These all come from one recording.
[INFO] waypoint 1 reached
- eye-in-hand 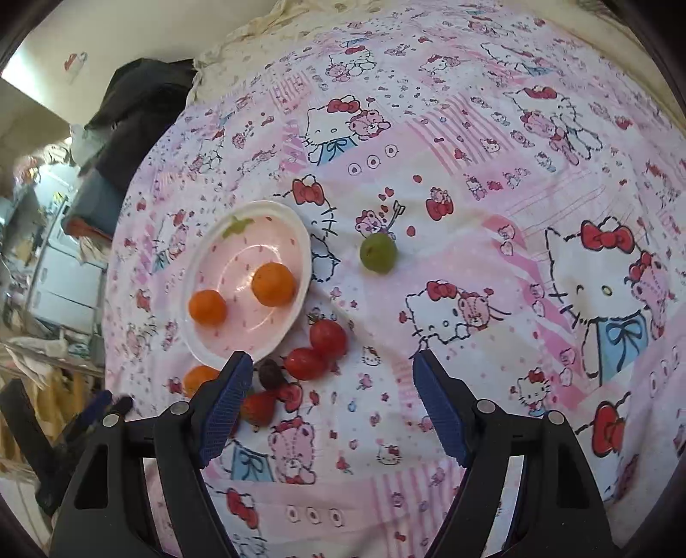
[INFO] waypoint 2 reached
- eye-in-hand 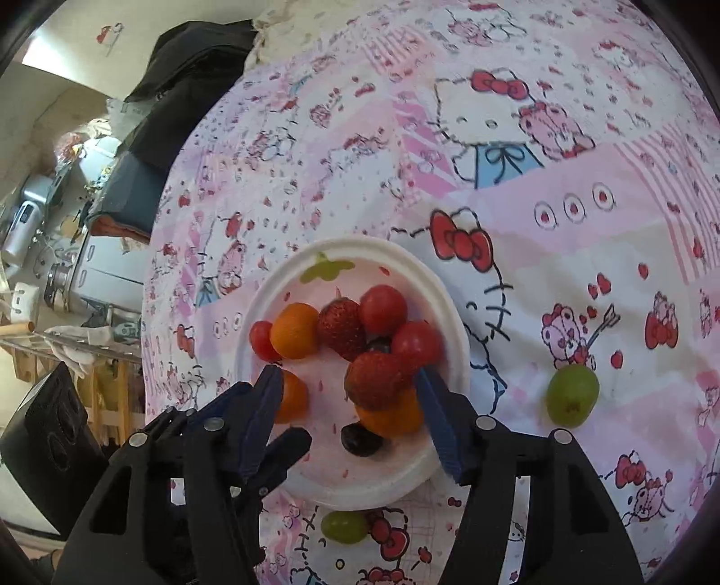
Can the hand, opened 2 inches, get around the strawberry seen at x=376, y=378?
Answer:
yes
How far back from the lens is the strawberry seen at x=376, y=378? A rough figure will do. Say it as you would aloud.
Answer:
five inches
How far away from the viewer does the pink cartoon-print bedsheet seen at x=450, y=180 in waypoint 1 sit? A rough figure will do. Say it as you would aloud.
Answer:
eight inches
